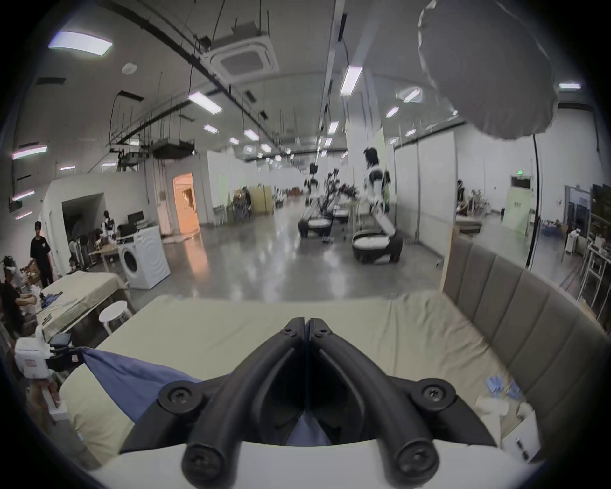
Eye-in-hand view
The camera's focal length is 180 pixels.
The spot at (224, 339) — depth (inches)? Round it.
approximately 28 in
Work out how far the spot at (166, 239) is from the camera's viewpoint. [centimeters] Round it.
approximately 544 cm
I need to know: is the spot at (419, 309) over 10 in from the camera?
yes
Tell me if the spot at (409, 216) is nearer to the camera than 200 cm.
no
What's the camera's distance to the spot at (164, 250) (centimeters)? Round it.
approximately 423 cm
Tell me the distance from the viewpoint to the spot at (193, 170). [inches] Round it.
approximately 233 in
